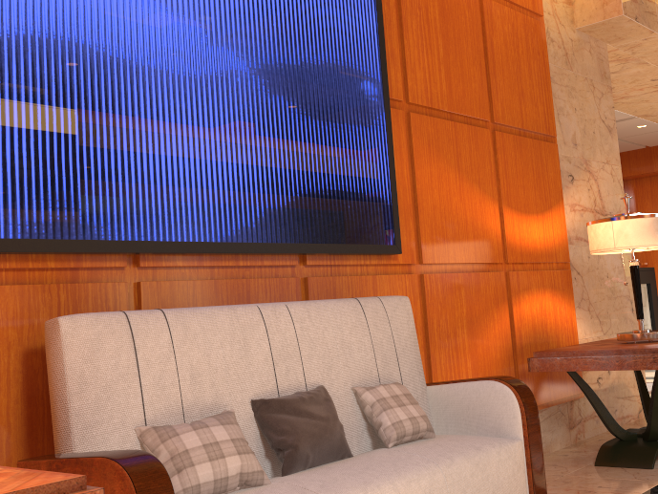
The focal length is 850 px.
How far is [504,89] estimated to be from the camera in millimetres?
4851

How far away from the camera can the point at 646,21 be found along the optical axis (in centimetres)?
584

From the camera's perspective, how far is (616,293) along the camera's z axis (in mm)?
5767

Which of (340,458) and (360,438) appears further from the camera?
(360,438)

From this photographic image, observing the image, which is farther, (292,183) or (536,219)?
(536,219)

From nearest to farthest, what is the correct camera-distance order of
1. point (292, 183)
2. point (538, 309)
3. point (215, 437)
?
point (215, 437) → point (292, 183) → point (538, 309)

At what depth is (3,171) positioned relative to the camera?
8.28ft

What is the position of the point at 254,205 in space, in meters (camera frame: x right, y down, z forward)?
(-0.28, -0.16, 3.24)

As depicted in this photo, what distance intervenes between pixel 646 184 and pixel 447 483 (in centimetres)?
1166

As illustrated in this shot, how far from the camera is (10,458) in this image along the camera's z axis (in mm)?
2521

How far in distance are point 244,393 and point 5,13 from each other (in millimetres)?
1375

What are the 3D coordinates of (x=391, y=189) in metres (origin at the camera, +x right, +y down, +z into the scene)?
(0.29, -0.26, 3.86)

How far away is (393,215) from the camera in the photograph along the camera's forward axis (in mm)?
3851

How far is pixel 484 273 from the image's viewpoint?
447cm

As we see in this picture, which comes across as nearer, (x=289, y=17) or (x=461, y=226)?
(x=289, y=17)

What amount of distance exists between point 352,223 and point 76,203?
1.30 m

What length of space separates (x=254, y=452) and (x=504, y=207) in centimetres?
246

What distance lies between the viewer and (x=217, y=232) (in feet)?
10.1

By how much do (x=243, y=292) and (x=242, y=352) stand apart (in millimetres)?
446

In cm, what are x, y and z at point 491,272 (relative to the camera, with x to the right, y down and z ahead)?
(87, 14, 452)

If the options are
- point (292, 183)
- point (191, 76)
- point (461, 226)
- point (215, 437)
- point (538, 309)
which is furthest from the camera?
point (538, 309)

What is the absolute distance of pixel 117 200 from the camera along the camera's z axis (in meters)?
2.80

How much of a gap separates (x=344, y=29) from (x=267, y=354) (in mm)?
1606
